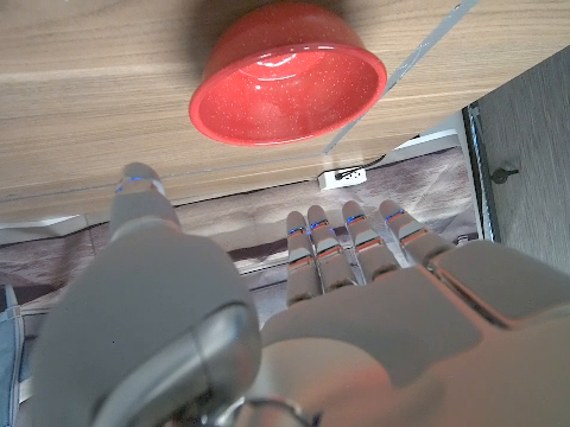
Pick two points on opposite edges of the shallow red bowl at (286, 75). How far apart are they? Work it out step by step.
True span ≈ 11.8 cm
Edge pixels: (193, 92), (371, 53)
Span in pixels = sqrt((371 - 193)^2 + (92 - 53)^2) = 182 px
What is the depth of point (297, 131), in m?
0.300
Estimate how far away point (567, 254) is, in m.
1.404
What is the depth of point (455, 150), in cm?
86.0
